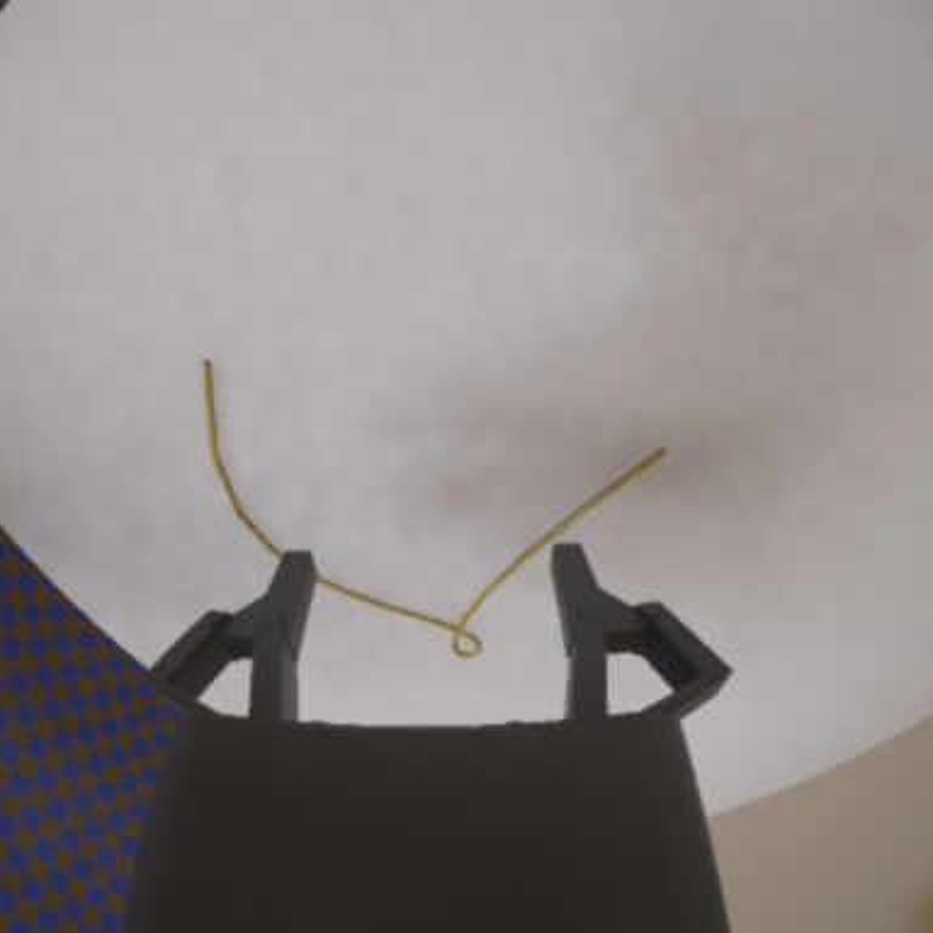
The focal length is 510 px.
(1) how far away is the spot at column 334, row 103 from the camera in this shot
Use cm. Answer in JSON.
Solution: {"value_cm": 11.7}
(2) Is the gripper going to be short of the spot at column 496, row 69 even after moving 10 cm in the direction it points? Answer in JSON.
Solution: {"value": false}
(3) How far is it from the fingertips to the spot at column 868, row 526 (cm)? Answer in JSON.
Solution: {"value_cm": 23.7}
